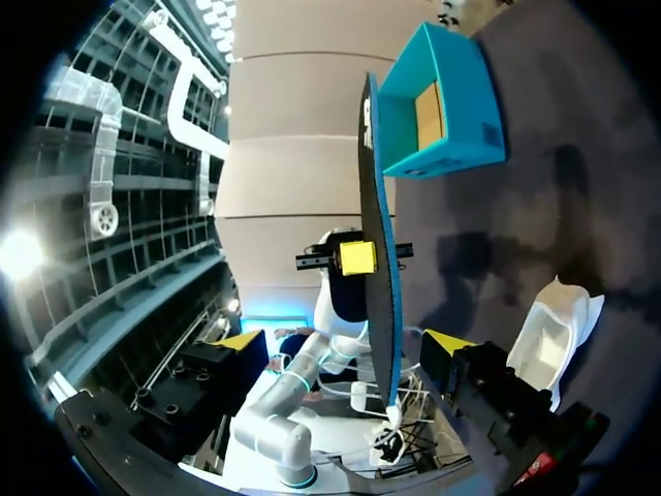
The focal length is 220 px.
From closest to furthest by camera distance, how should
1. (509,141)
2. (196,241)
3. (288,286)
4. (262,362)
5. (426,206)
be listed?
1. (262,362)
2. (509,141)
3. (426,206)
4. (288,286)
5. (196,241)

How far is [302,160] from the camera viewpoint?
158.8cm

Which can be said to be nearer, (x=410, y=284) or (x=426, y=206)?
(x=426, y=206)

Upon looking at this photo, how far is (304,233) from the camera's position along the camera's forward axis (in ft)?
5.290

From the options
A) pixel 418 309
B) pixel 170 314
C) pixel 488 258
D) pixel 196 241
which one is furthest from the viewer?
pixel 196 241

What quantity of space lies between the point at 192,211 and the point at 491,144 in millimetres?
6604

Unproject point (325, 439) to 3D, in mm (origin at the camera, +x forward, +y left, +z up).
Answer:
(1859, 225, -2176)

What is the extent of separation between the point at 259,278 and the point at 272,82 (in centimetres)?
173.1

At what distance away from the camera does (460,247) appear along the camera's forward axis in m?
0.462

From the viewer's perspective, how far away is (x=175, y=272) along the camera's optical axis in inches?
172.49

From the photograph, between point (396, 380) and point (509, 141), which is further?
point (509, 141)

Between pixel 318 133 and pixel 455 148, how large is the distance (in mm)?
1658

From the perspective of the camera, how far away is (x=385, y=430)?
1820mm

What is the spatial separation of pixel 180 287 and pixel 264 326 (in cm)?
404.8

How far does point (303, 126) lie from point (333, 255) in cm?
175.3

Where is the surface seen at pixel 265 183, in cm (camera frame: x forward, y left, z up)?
(151.9, 60.2, 54.0)

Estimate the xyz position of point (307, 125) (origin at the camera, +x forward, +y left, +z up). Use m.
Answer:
(1.583, 0.317, 1.084)

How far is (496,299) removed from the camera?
1.108 ft

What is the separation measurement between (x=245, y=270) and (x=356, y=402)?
170.1 cm

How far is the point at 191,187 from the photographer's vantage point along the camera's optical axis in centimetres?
459.6

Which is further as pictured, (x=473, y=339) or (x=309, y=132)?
(x=309, y=132)

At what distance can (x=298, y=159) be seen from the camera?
1.586 m

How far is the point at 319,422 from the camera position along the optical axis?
7.367ft
